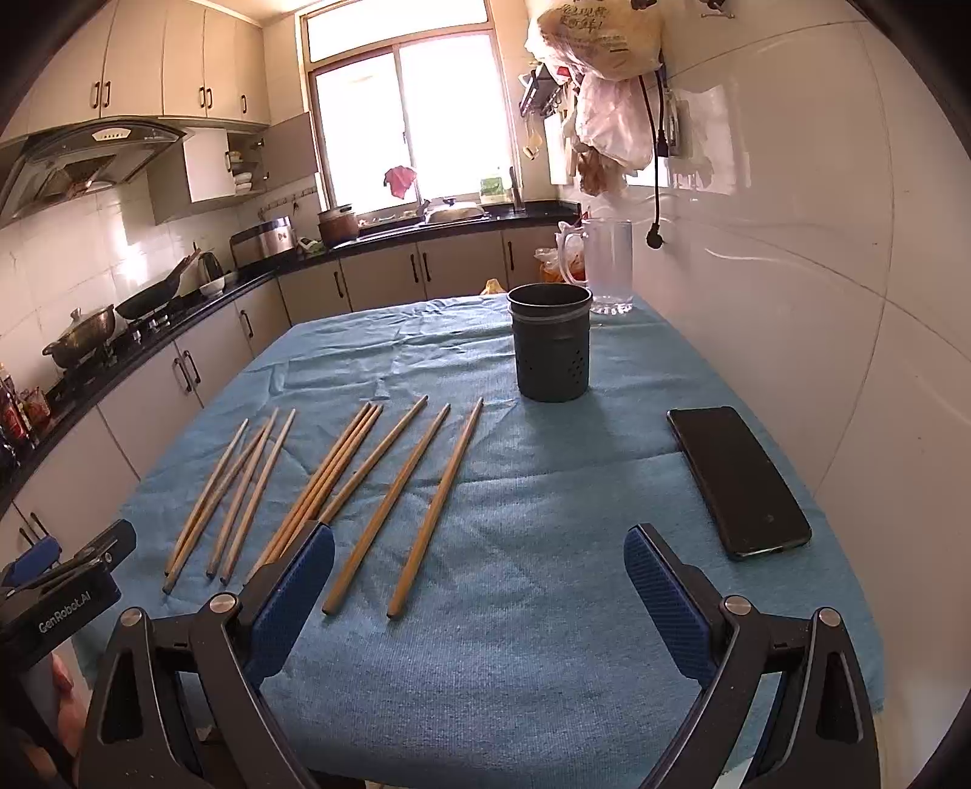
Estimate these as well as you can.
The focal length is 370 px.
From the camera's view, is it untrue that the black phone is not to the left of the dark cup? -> no
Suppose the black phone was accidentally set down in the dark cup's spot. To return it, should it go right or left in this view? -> right
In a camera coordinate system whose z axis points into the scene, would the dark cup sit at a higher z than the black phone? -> yes
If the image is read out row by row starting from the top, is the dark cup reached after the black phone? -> no
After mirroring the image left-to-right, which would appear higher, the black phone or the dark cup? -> the dark cup
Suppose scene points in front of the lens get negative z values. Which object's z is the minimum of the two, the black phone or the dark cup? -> the dark cup
